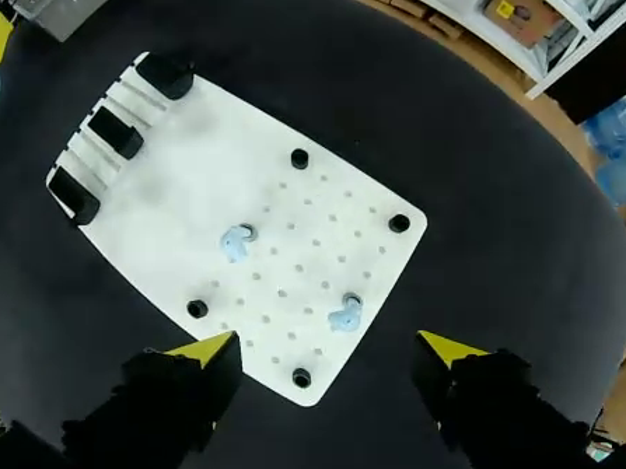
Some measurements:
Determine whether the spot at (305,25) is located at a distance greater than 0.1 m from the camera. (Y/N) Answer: Y
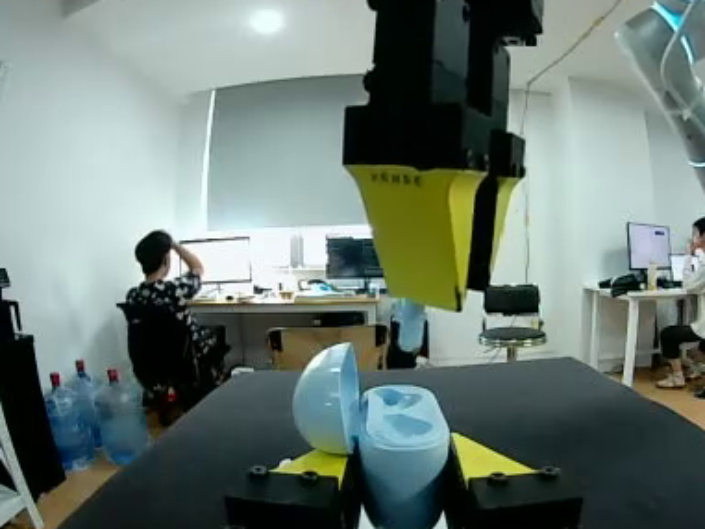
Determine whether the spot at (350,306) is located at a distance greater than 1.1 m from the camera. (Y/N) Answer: Y
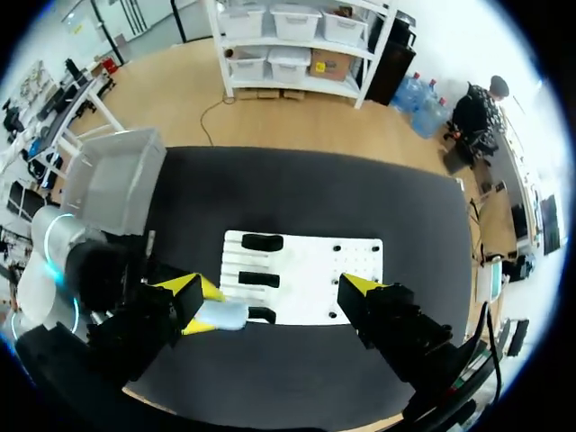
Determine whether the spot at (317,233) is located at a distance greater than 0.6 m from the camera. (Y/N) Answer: N
